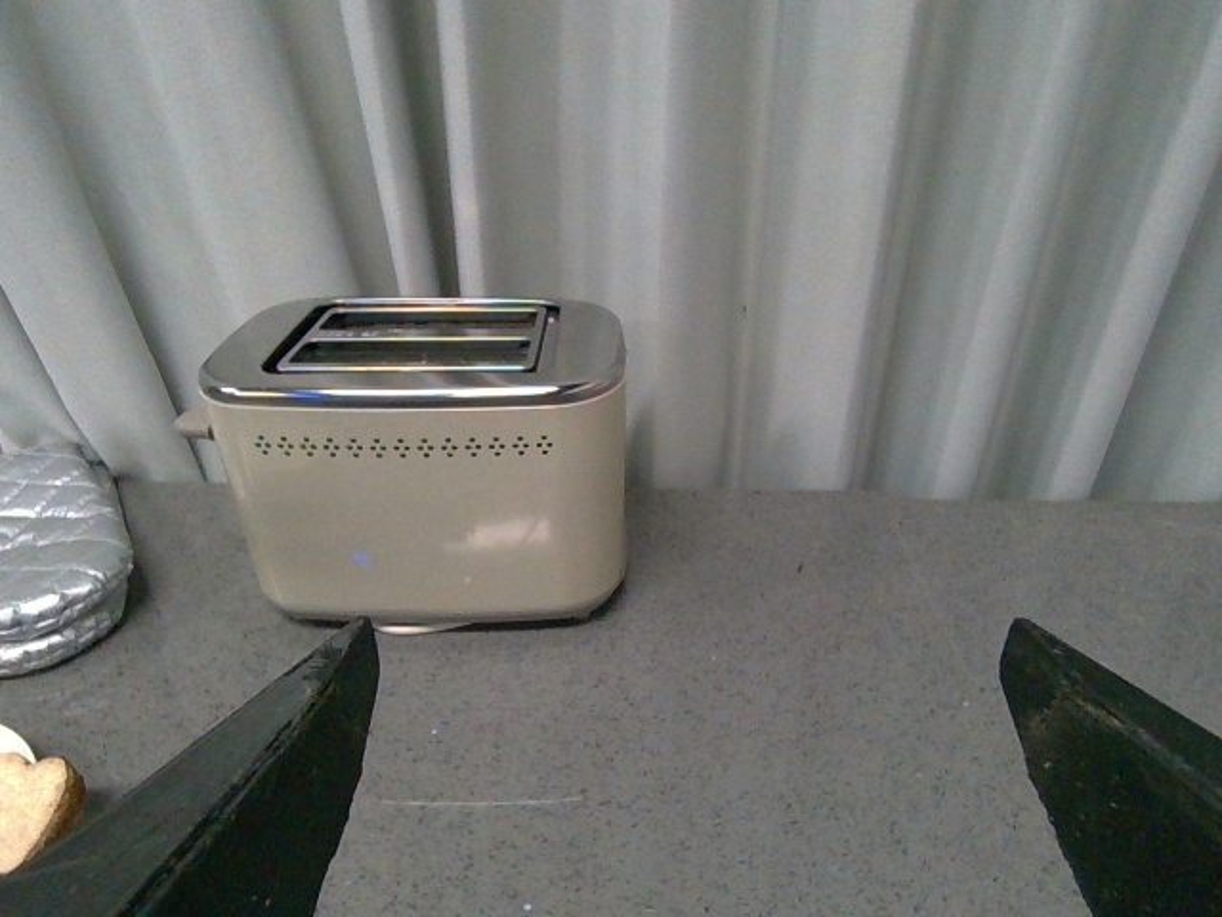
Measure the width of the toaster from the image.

Around 234mm

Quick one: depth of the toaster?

Around 424mm

